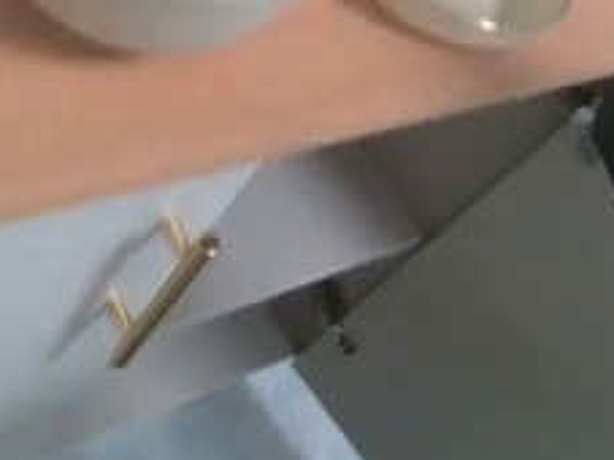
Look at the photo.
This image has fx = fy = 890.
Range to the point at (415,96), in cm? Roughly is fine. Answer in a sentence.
The depth is 39 centimetres.

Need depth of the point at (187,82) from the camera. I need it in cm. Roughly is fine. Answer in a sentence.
I'd say 33 centimetres.

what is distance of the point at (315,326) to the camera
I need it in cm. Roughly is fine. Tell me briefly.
Around 107 centimetres.

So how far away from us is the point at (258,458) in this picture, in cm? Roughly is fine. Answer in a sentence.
Its depth is about 115 centimetres.

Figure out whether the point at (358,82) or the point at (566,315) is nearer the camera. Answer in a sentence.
The point at (358,82) sits closer.

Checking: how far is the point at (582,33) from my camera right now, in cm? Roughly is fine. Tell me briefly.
Looks like 47 centimetres.

